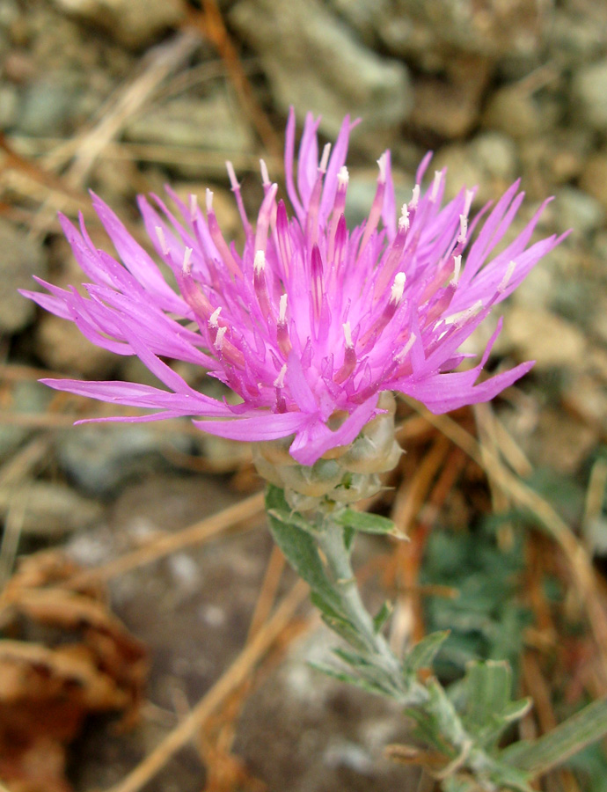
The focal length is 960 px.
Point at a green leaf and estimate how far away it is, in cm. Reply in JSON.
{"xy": [299, 549], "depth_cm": 8.3}
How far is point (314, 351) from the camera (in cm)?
7.8
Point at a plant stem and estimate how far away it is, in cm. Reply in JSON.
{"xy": [362, 616], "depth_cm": 8.5}
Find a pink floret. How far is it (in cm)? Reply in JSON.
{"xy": [301, 301], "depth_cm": 7.9}
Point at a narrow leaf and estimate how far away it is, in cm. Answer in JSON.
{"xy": [364, 522], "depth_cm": 7.7}
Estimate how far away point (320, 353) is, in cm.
7.8
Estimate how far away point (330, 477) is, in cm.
7.5
